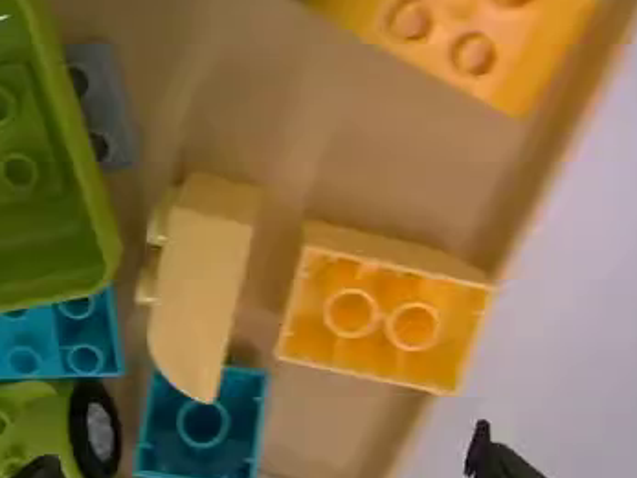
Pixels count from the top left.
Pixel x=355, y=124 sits eighteen centimetres from the camera.
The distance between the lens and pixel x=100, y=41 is seventeen centimetres.
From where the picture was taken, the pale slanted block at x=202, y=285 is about sixteen centimetres away.
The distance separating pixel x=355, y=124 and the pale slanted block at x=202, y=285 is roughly six centimetres.
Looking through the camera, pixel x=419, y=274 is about seventeen centimetres away.
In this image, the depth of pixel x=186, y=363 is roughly seventeen centimetres.
